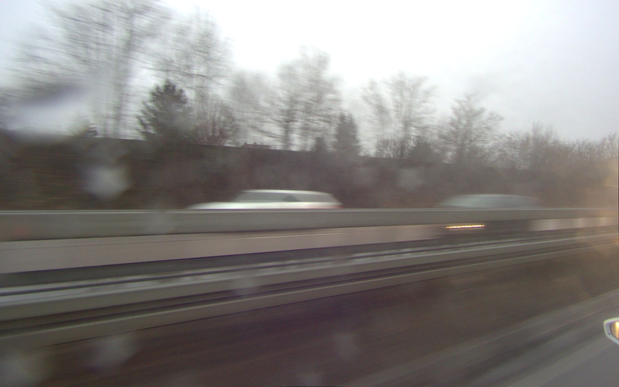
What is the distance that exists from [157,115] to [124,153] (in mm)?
3665

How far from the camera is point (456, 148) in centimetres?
3733

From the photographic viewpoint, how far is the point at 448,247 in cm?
441

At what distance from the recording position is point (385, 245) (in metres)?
4.61

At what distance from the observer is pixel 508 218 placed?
5115 mm

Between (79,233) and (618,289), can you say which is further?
(618,289)

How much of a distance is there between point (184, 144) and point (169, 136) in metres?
4.04

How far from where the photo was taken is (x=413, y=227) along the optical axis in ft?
13.5

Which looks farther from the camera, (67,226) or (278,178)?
(278,178)

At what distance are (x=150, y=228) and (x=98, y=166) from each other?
2371 centimetres

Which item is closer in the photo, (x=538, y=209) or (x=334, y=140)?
(x=538, y=209)

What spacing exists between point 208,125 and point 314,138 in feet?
25.3

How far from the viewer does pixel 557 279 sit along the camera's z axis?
17.7 feet

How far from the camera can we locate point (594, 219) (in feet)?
23.8

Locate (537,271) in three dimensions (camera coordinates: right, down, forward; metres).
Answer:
(4.12, 1.32, 5.80)

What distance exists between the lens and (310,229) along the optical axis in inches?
127

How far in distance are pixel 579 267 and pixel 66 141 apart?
25.9 meters

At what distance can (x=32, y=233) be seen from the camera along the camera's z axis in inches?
84.0

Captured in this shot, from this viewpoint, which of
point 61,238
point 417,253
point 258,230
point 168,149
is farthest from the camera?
point 168,149

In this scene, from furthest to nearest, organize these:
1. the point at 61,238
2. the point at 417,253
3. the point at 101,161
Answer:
the point at 101,161, the point at 417,253, the point at 61,238

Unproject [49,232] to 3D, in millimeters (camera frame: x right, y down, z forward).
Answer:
(-1813, 240, 2193)

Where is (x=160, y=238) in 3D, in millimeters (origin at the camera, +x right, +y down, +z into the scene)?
(-1208, 327, 2529)

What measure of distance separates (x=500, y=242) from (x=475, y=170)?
113 ft
